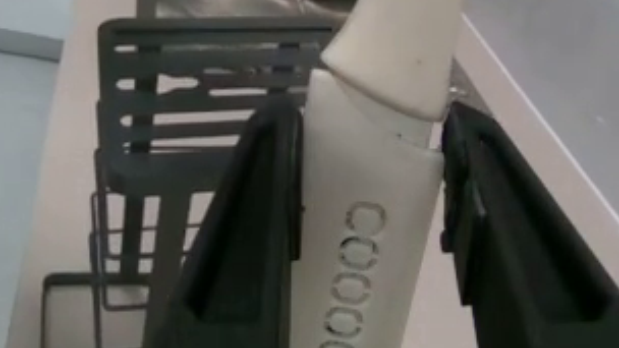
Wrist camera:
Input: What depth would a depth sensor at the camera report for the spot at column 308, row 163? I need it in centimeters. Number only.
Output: 11.2
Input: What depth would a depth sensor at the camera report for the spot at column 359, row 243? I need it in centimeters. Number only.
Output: 11.5
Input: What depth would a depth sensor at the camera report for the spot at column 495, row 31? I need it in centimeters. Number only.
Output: 97.4
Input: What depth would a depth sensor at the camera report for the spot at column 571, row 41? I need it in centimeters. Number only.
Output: 79.8
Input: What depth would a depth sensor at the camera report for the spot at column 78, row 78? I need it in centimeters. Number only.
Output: 54.5
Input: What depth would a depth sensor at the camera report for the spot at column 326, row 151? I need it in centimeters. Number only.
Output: 11.0
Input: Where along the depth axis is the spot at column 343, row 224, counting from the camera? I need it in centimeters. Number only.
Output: 11.3
